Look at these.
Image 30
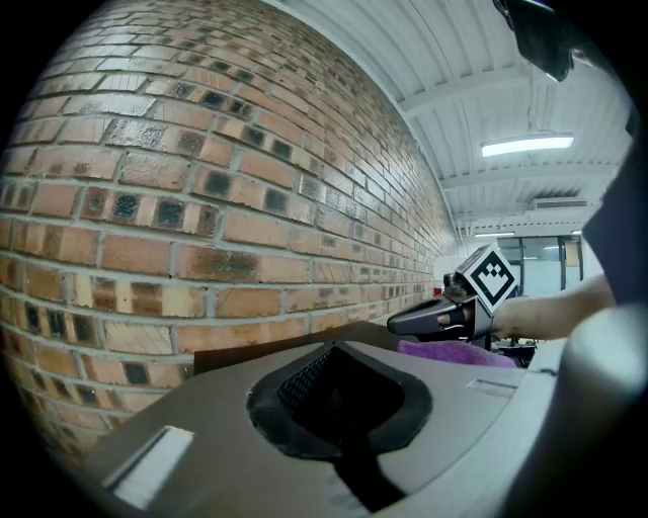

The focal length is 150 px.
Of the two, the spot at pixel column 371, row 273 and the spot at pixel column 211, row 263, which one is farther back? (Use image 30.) the spot at pixel column 371, row 273
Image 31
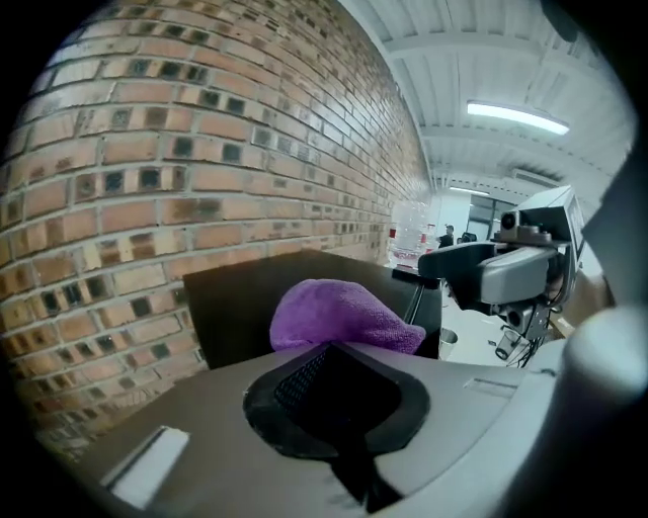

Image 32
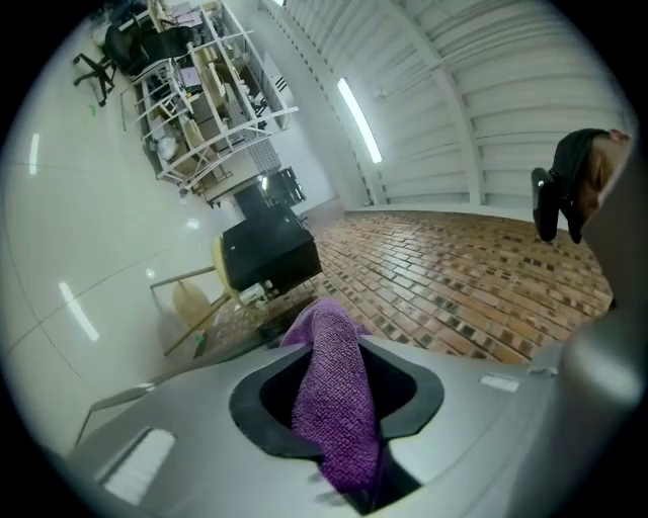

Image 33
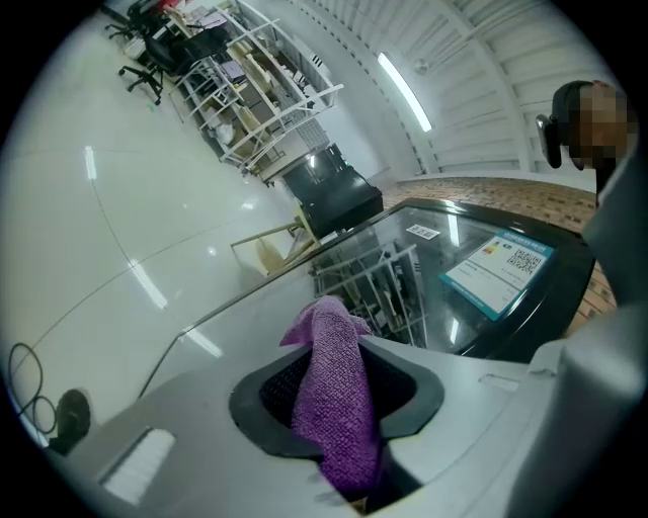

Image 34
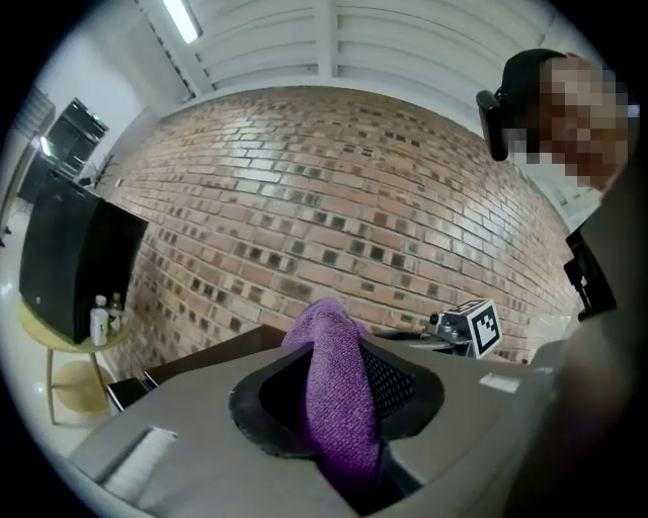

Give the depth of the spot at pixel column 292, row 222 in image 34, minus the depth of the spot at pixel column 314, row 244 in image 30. 17.0 cm
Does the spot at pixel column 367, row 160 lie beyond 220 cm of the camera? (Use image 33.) yes
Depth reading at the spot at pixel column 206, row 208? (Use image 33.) approximately 110.9 cm
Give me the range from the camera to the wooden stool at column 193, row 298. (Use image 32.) approximately 86.6 cm
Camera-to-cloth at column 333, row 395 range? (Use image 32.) approximately 6.2 cm
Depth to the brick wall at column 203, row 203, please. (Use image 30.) approximately 18.7 cm
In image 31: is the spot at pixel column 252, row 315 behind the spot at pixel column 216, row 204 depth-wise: no
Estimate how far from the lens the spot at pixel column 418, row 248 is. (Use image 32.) approximately 95.0 cm
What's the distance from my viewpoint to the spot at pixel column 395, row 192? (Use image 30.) approximately 63.6 cm
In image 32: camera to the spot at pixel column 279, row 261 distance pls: approximately 74.2 cm
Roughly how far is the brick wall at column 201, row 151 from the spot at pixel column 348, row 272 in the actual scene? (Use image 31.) approximately 39.7 cm
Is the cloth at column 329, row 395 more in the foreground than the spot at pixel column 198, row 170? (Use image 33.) yes
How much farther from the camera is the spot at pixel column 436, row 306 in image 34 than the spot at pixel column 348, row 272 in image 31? 12.8 cm
